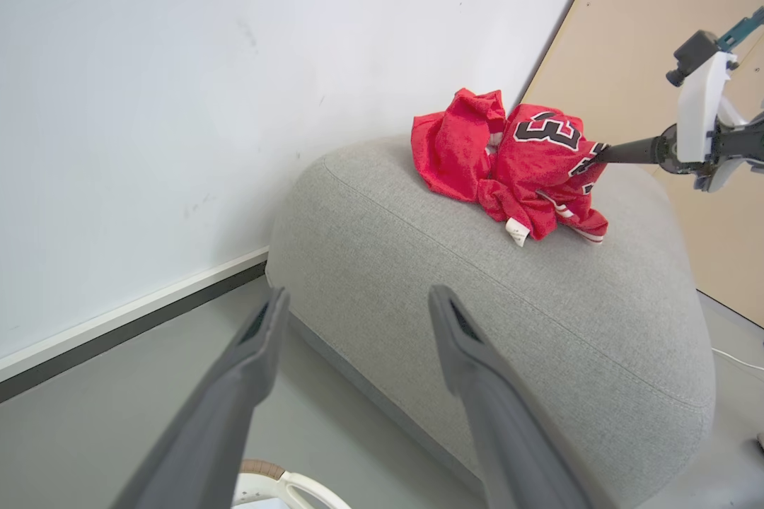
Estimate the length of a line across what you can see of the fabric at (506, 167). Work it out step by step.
True size ~ 21.9 cm
Edge pixels: (411, 138), (590, 193)
Size in pixels = sqrt((590 - 411)**2 + (193 - 138)**2) = 187 px
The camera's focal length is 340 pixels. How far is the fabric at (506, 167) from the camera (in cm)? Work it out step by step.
Depth = focal length * true size / size in pixels = 340 * 21.9 / 187 = 39.8 cm
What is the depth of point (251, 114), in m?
0.481
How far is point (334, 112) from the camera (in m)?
0.613
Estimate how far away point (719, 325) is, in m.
1.129
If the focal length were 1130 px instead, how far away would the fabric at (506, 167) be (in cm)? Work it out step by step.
Depth = focal length * true size / size in pixels = 1130 * 21.9 / 187 = 132.3 cm
